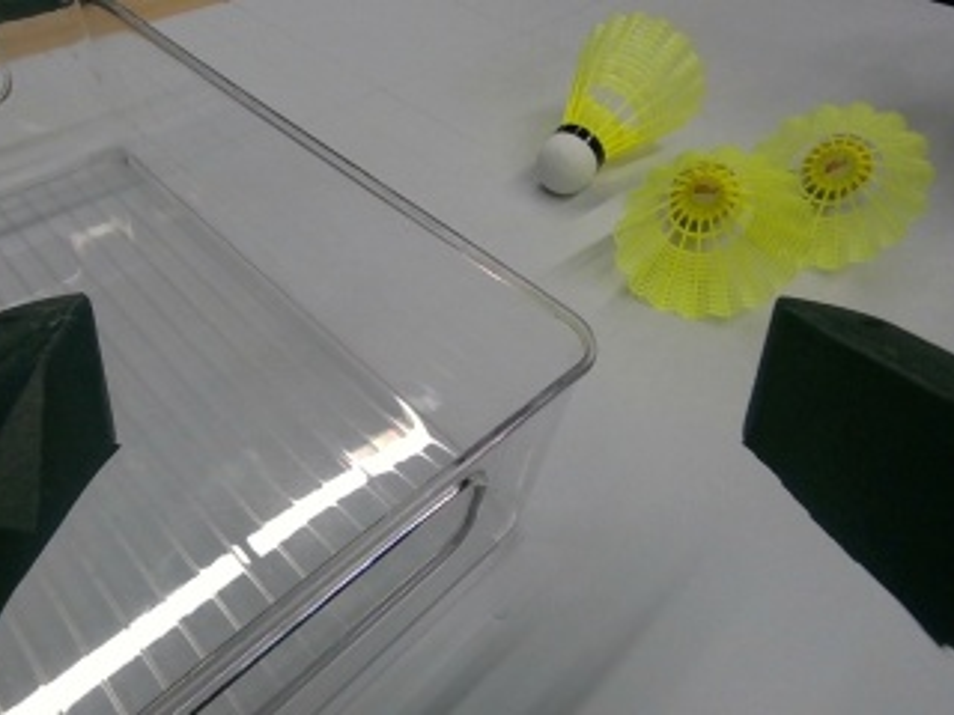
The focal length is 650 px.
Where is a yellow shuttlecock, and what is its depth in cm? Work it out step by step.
Location: (639, 90)
Edge pixels: (581, 57), (637, 145)
Size in pixels = √((637 - 581)² + (145 - 57)²) = 104 px
Physical size ≈ 4.7 cm
Distance = focal length × physical size / size in pixels = 650 × 4.7 / 104 = 29.4 cm
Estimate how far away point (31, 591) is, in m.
0.168
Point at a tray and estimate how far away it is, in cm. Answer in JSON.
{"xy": [344, 364], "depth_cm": 22.5}
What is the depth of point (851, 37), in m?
0.439
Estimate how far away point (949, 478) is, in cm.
6.2
